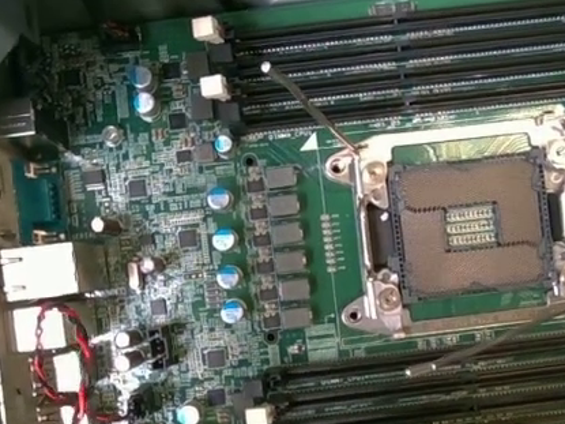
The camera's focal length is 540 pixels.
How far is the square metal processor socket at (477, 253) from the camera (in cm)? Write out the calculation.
Physical size ≈ 7.7 cm
Opposite edges: (461, 123), (487, 326)
Apparent size = √((487 - 461)² + (326 - 123)²) = 205 px
Distance from the camera = focal length · physical size / apparent size = 540 · 7.7 / 205 = 20.3 cm
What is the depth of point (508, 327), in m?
0.202
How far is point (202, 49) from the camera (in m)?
0.200
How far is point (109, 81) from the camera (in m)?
0.201
